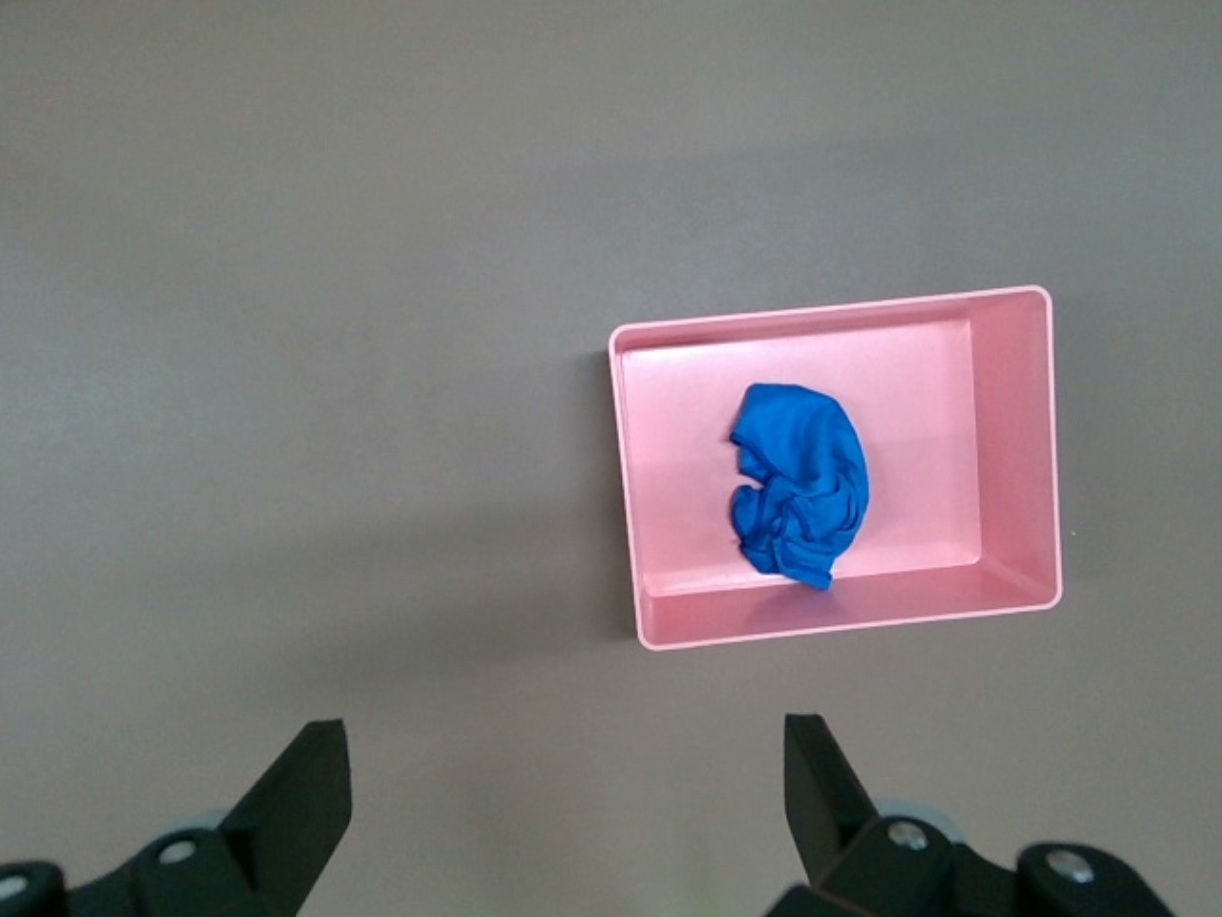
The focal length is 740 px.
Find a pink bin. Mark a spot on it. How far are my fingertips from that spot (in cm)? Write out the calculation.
Where the fingertips would meet: pixel (567, 730), depth ≈ 16.4 cm
Pink bin: pixel (940, 381), depth ≈ 63.3 cm
Forward = object depth - fingertip depth = 63.3 - 16.4 = 46.9 cm
Right of the fingertips ≈ 29.0 cm
Down from the fingertips ≈ -12.9 cm
Distance = √(forward² + right² + down²) = √(46.9² + 29.0² + (-12.9)²) = 56.6 cm
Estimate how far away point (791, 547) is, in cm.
61.8
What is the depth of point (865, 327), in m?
0.623
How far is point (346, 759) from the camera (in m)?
0.151
